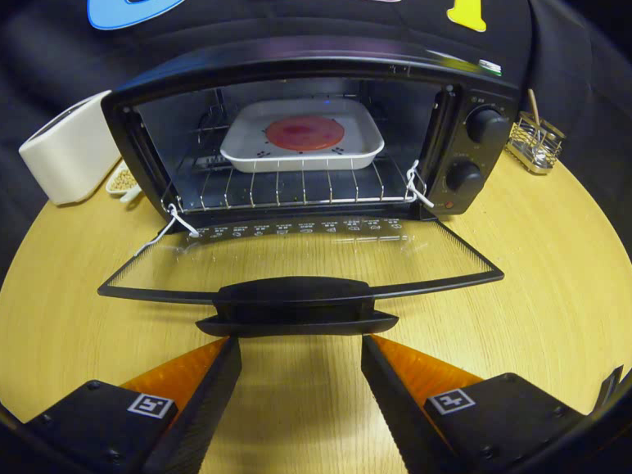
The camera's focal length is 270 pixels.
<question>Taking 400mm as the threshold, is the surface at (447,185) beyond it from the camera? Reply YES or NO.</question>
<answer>NO</answer>
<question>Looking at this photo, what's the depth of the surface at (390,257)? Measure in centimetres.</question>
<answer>I'd say 26.2cm.</answer>
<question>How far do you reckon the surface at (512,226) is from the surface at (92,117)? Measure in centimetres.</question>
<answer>It's about 68.6cm.</answer>
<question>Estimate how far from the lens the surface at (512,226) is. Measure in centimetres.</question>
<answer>27.7cm or so.</answer>
